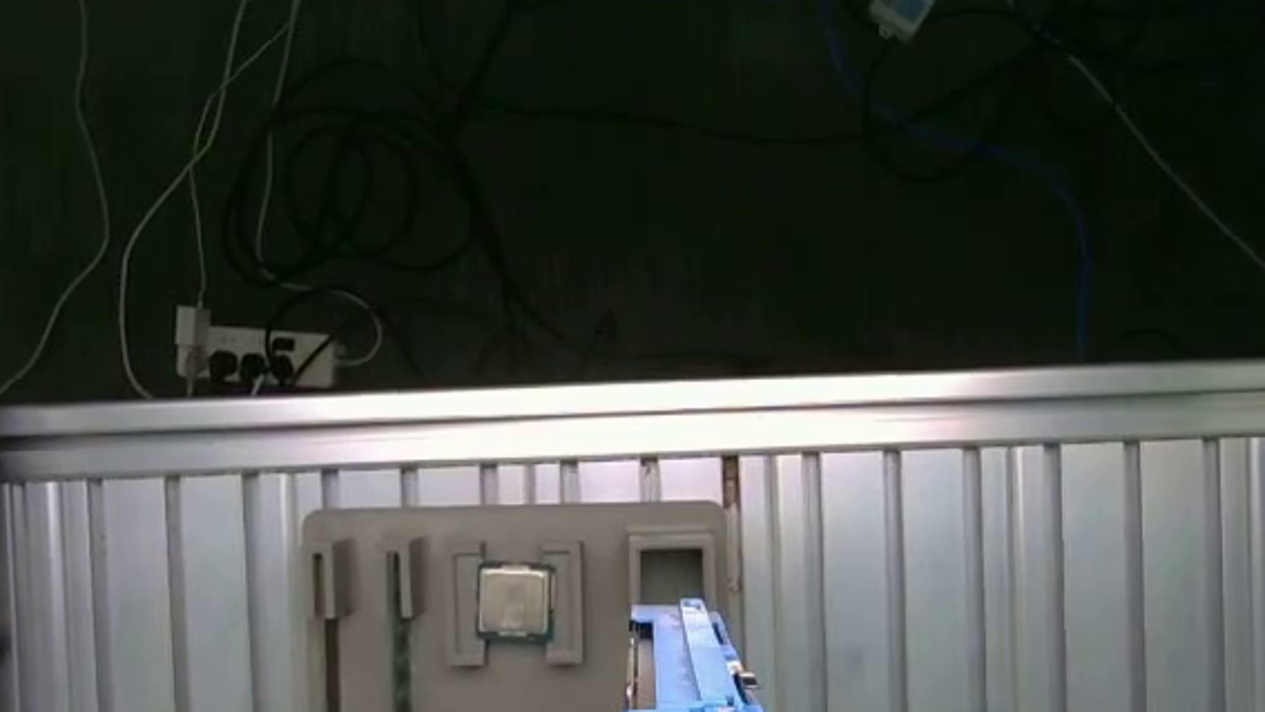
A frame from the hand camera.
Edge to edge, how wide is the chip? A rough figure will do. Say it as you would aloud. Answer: Four centimetres.
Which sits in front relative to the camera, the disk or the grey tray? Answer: The disk.
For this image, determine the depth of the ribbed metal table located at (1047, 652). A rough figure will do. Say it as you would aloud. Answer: Forty-four centimetres.
